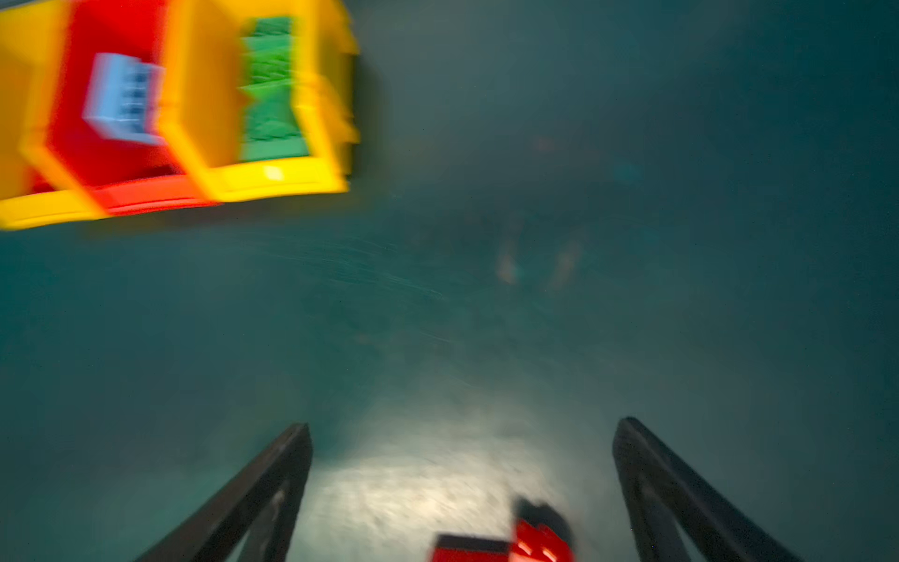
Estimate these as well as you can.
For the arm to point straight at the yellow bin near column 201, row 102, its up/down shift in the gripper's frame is 8.1 cm up.
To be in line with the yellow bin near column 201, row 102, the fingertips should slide 19.8 cm to the left.
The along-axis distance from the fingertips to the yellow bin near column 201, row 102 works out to 22.4 cm.
